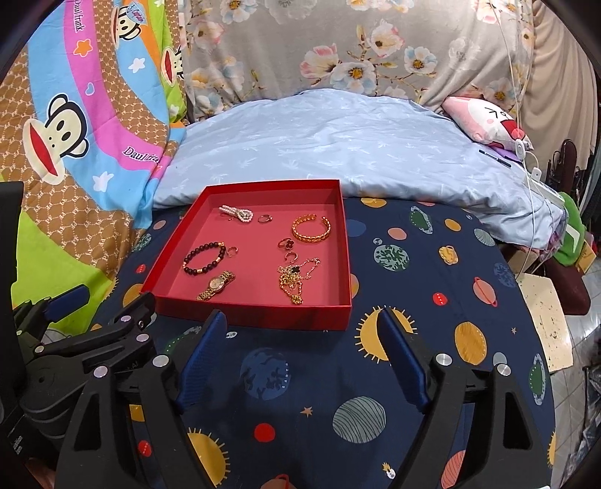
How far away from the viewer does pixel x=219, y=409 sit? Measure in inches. Pixel x=219, y=409 appears at a camera distance of 7.0 in.
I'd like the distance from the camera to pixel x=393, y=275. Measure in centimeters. Measured from the camera, pixel x=393, y=275 is 28.2 cm away.
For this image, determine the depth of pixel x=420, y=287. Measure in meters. The camera sees pixel x=420, y=287 at a depth of 0.265 m.
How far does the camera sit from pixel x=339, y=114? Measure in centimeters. The range from the camera to pixel x=339, y=114 is 75.8 cm.
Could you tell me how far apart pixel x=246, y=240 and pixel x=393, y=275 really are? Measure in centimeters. Pixel x=246, y=240 and pixel x=393, y=275 are 21.6 cm apart.
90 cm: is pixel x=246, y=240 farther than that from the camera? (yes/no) No
